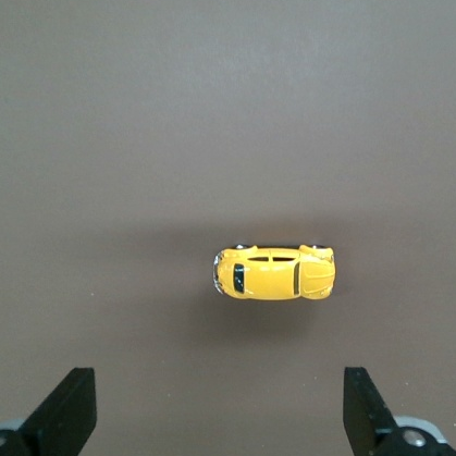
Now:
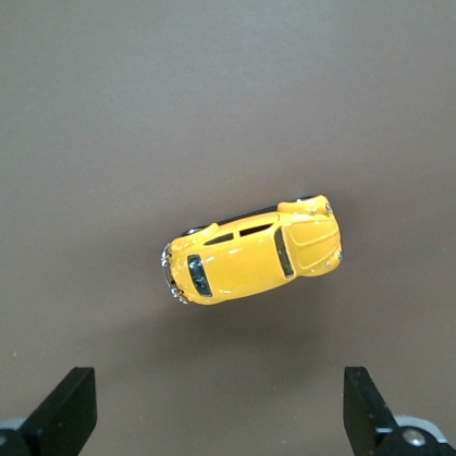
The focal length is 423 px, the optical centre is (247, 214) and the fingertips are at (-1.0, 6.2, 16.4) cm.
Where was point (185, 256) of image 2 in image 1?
[233, 262]
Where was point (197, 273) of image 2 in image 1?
[237, 276]
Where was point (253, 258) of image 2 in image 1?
[277, 277]
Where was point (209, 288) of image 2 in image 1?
[243, 288]
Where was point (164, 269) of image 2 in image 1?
[214, 267]
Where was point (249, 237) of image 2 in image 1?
[279, 263]
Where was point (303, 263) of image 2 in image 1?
[306, 289]
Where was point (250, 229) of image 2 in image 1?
[280, 257]
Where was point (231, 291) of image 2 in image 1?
[254, 293]
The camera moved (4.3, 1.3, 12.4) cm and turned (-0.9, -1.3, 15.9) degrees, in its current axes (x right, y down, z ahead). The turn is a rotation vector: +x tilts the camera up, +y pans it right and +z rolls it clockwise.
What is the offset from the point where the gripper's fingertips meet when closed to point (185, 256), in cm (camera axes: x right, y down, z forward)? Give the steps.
Same point in image 1: (233, 262)
Lens distortion: small
With the camera's turn undone = (233, 262) rotated by (0.9, 1.3, -15.9) degrees = (255, 256)
Disparity in x = 255 - 185 = 70 px
Pixels from centre = 255 - 247 = 8 px
Depth = (focal length * move right - pixels from centre * move ahead) / disparity = (423 * 4.3 - 8 * 12.4) / 70 = (1818.9 - 99.2) / 70 = 1719.7 / 70 = 24.6 cm
Right of the camera = (x - centre x) * depth / focal length = (185 - 247) * 24.6 / 423 = -3.6 cm
Down from the camera = (y - centre y) * depth / focal length = (256 - 214) * 24.6 / 423 = 2.4 cm
Offset = (right, down, depth) - fingertips = (-3.6, 2.4, 24.6) - (-1.0, 6.2, 16.4) = (-2.6, -3.8, 8.2) cm
Between the fingers? no
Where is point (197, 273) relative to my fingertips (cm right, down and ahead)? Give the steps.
Same point in image 1: (237, 276)
Lens distortion: small
With the camera's turn undone = (237, 276) rotated by (0.9, 1.3, -15.9) degrees = (263, 268)
Disparity in x = 263 - 197 = 66 px
Pixels from centre = 263 - 247 = 16 px
Depth = (focal length * move right - pixels from centre * move ahead) / disparity = (423 * 4.3 - 16 * 12.4) / 66 = (1818.9 - 198.4) / 66 = 1620.5 / 66 = 24.6 cm
Right of the camera = (x - centre x) * depth / focal length = (197 - 247) * 24.6 / 423 = -2.9 cm
Down from the camera = (y - centre y) * depth / focal length = (273 - 214) * 24.6 / 423 = 3.4 cm
Offset = (right, down, depth) - fingertips = (-2.9, 3.4, 24.6) - (-1.0, 6.2, 16.4) = (-1.9, -2.8, 8.2) cm
Between the fingers? no
